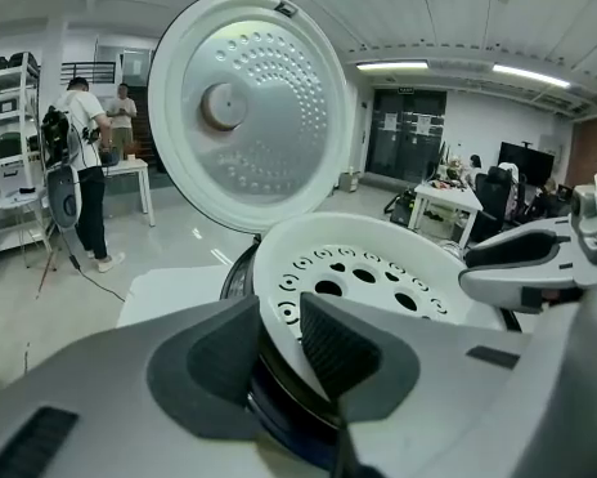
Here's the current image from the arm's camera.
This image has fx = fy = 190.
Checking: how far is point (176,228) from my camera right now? 201.8 centimetres or so.
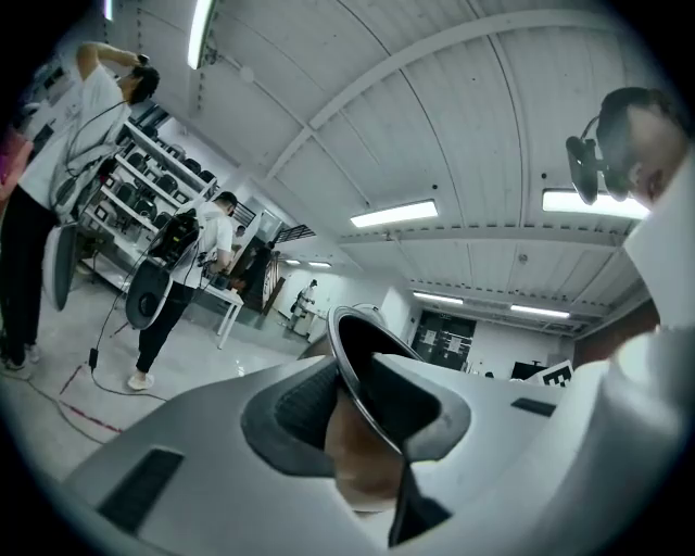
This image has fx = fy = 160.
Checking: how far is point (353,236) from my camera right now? 342.6 centimetres or so.
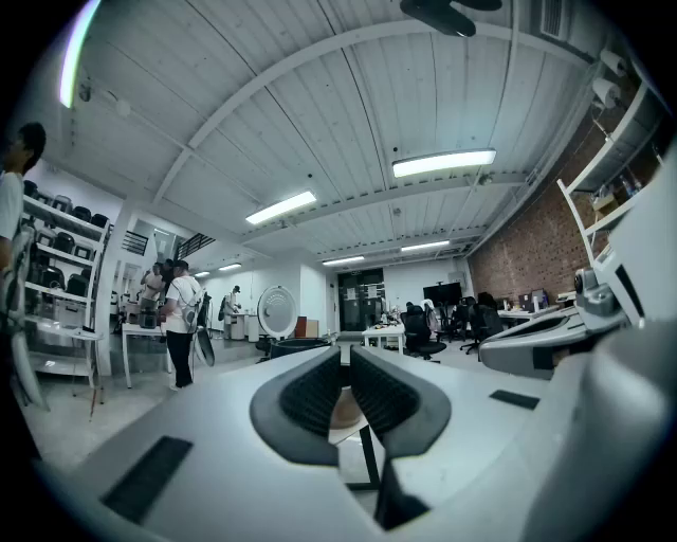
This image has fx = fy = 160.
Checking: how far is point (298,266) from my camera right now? 408.7 centimetres or so.
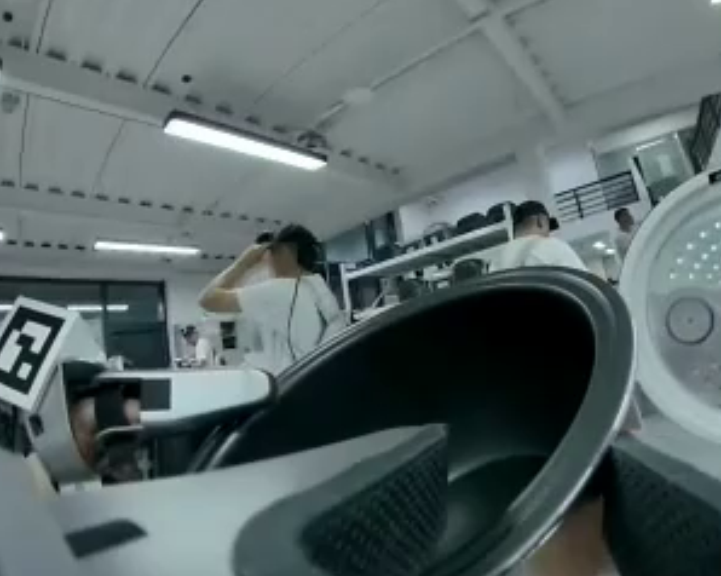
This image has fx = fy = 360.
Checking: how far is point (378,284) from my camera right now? 444.7 centimetres or so.
